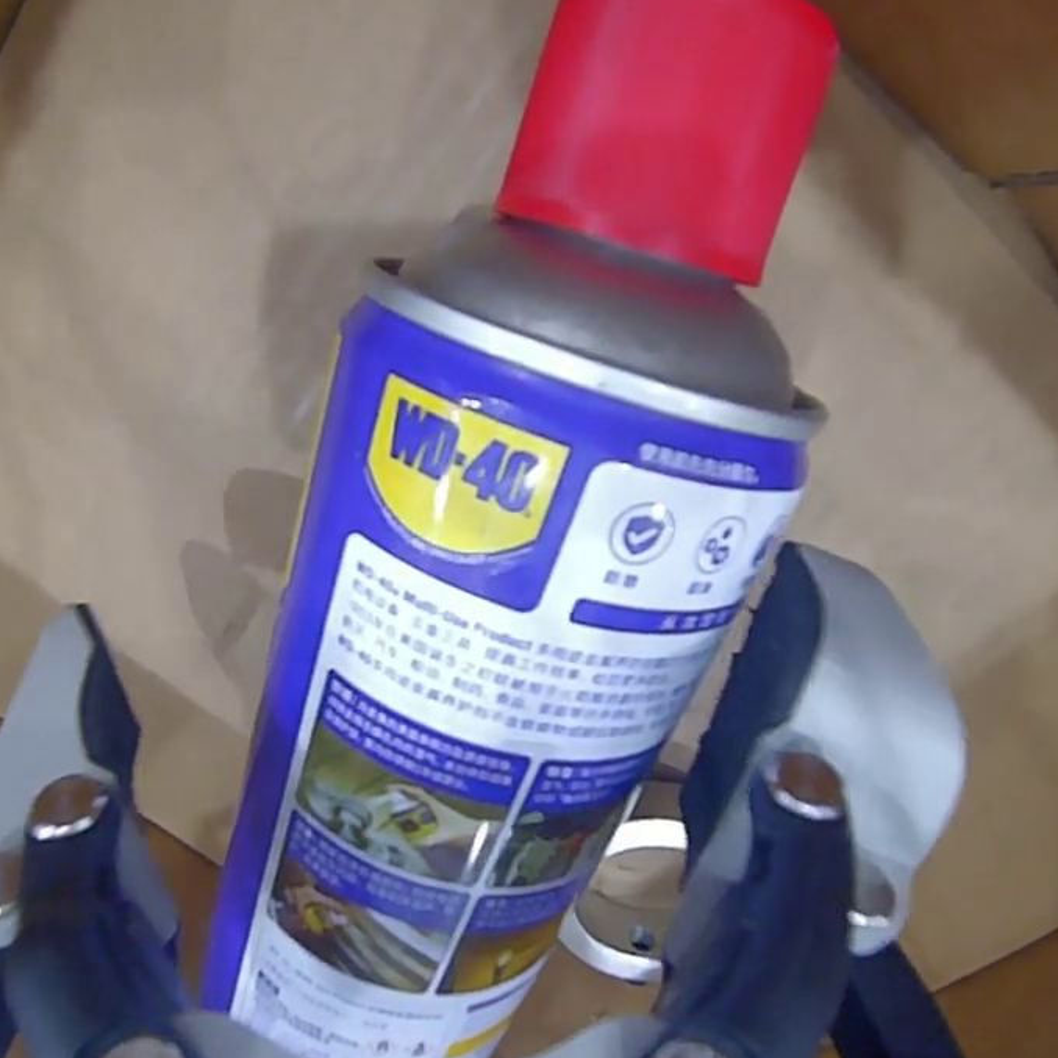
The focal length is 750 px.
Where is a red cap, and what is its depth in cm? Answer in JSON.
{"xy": [671, 117], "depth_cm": 7.4}
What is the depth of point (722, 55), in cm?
7.2
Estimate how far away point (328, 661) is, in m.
0.096
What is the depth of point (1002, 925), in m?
0.172
